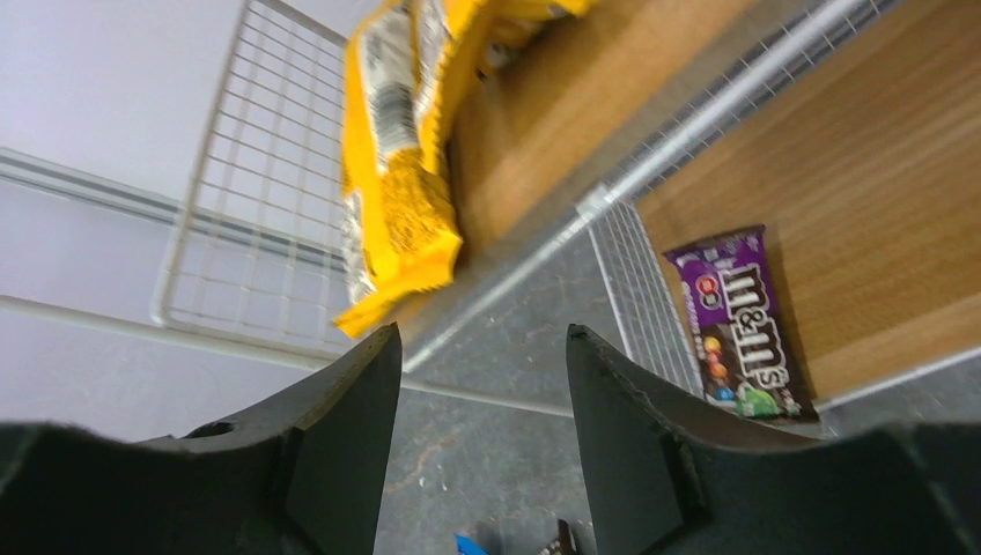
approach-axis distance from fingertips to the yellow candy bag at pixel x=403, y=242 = 2 centimeters
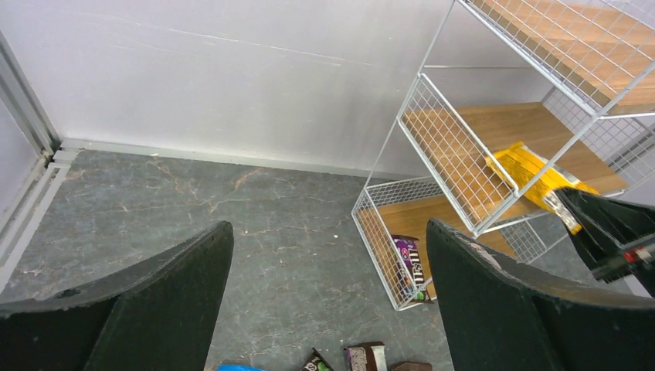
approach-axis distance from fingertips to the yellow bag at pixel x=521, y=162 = 19 centimeters
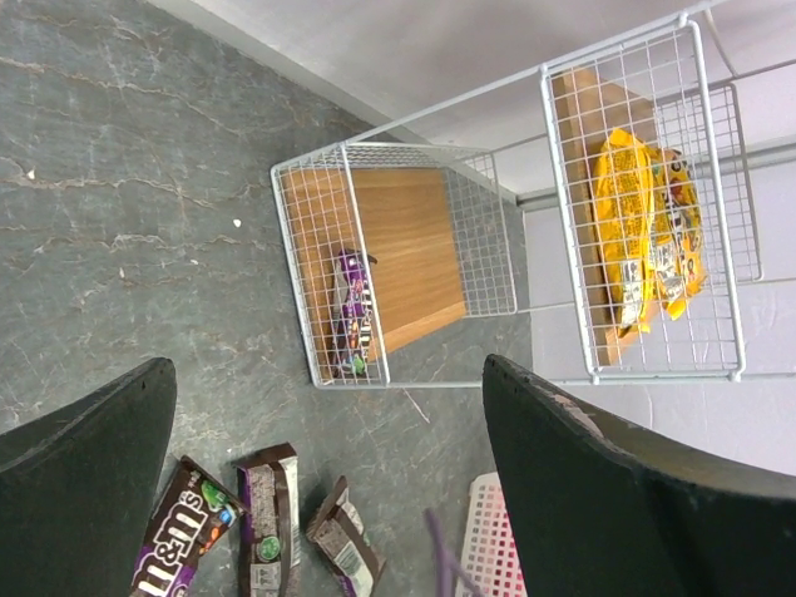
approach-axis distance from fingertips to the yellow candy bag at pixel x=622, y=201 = 17 centimeters
